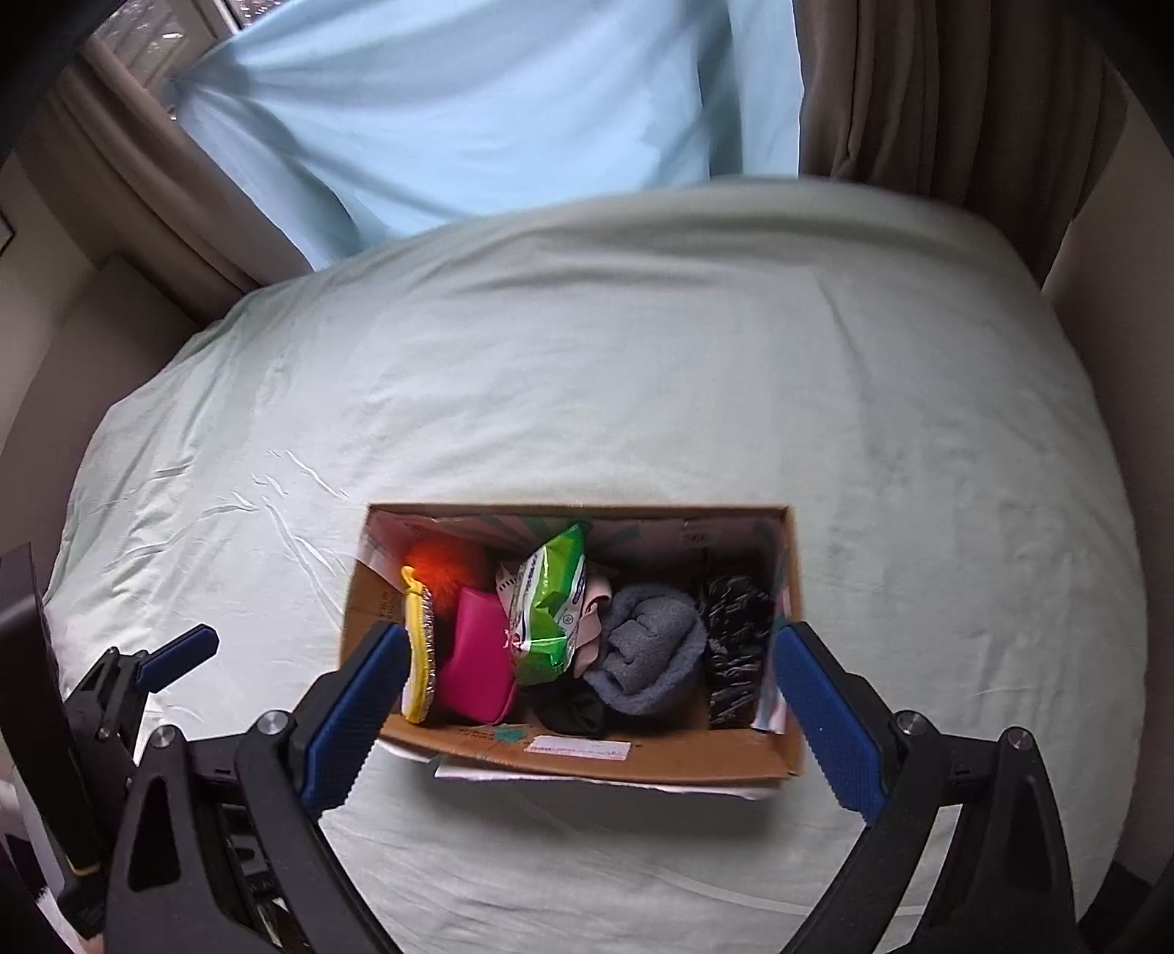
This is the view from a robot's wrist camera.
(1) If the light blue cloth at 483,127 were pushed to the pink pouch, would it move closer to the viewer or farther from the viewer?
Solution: closer
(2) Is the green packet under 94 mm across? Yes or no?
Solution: Yes
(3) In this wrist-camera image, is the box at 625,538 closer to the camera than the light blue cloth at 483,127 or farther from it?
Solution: closer
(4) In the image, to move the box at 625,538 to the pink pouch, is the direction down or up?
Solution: down
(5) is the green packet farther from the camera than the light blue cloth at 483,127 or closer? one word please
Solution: closer
